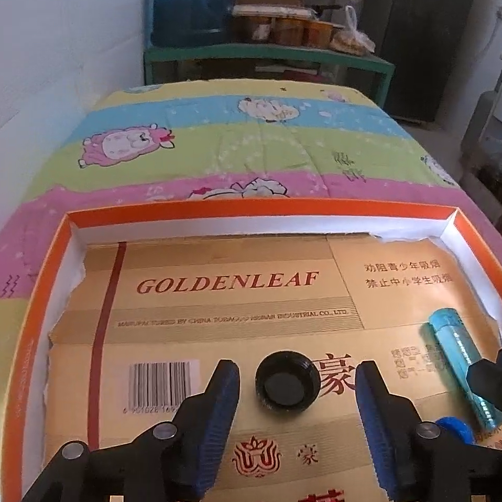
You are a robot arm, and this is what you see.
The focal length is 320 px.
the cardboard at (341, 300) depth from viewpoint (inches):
7.8
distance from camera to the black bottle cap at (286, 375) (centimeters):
14.8
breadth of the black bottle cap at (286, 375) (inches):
1.2
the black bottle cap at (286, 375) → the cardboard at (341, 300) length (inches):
2.7
